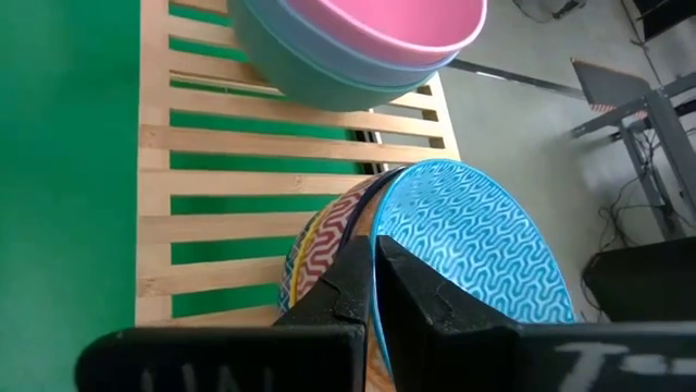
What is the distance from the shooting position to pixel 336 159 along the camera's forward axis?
0.859ft

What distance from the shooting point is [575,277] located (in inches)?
78.72

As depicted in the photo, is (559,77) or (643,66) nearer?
(559,77)

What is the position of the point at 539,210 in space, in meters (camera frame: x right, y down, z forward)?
(1.110, 0.075, 2.034)

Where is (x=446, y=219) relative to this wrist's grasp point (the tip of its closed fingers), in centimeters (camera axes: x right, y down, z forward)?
(4.0, -0.8, 7.0)

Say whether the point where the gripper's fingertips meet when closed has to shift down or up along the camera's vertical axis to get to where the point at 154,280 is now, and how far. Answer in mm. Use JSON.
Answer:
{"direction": "down", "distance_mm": 24}

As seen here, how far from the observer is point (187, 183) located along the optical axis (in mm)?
204

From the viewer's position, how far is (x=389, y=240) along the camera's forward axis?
102 mm

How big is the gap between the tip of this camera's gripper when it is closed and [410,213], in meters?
0.067

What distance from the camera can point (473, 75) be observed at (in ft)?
7.022

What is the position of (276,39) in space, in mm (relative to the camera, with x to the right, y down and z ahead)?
(-35, -79, 178)

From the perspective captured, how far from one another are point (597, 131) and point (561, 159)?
2.098 ft

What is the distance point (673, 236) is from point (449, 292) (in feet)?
9.451

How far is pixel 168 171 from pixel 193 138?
0.026 metres

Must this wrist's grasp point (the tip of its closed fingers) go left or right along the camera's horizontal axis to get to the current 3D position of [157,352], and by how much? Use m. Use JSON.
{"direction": "left", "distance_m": 0.029}

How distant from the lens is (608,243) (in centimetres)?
226.1

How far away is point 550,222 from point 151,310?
2.271m

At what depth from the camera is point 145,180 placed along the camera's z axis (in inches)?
7.65

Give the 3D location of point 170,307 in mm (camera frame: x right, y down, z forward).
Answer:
(-90, 56, 181)

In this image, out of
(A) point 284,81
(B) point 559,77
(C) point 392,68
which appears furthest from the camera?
(B) point 559,77

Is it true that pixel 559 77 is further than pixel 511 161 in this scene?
Yes

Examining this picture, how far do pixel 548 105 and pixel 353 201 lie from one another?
2.775 m

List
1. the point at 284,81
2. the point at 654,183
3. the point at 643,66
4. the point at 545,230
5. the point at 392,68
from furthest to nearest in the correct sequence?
the point at 643,66 > the point at 654,183 > the point at 545,230 > the point at 284,81 > the point at 392,68

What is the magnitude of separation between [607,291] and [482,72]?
145.1 cm

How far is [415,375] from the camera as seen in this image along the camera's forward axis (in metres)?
0.070

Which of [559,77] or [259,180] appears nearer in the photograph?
[259,180]

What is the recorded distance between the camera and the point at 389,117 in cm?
29.8
